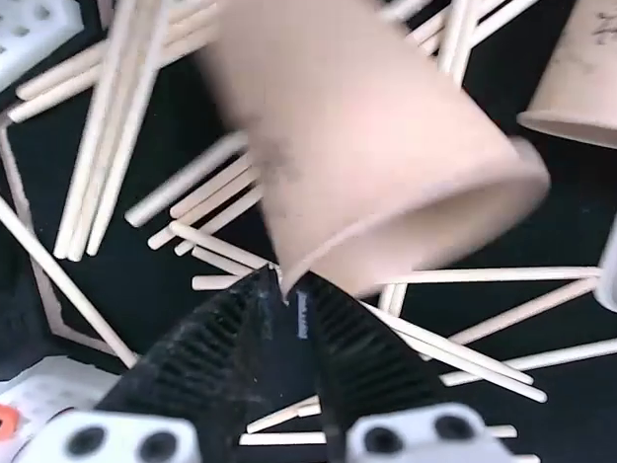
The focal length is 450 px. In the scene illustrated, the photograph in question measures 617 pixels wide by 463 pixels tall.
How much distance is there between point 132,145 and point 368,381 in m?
0.142

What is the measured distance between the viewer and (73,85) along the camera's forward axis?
6.80 inches

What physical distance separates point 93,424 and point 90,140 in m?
0.135

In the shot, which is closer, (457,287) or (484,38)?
(484,38)

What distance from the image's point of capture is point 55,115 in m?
0.180

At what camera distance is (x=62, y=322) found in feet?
0.710

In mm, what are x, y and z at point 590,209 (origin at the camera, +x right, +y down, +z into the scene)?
(132, -10, 211)

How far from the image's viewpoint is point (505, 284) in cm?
22.4

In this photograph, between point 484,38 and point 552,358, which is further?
point 552,358

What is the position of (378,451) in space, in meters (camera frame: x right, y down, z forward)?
(0.012, 0.036, 0.075)

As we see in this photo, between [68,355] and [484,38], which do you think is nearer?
[484,38]

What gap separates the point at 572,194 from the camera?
208 mm

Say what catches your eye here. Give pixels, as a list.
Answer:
- paper cup (360, 161)

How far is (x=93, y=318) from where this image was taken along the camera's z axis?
20.8cm

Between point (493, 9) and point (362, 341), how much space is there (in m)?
0.145

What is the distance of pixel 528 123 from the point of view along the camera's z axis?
0.595ft

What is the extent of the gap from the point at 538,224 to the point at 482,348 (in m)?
0.071

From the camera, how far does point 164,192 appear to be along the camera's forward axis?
0.190 meters
